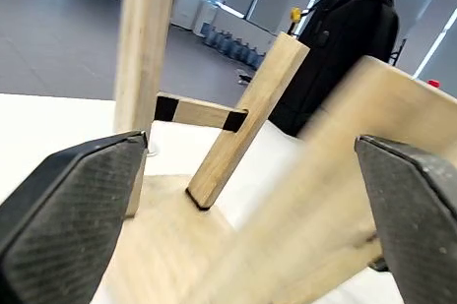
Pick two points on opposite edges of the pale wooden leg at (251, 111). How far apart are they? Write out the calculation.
True span ≈ 22.4 cm
Edge pixels: (196, 203), (295, 41)
Span in pixels = √((295 − 196)² + (203 − 41)²) = 190 px
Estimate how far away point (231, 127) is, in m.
0.33
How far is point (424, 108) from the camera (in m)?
0.10
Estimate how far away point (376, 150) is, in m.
0.09
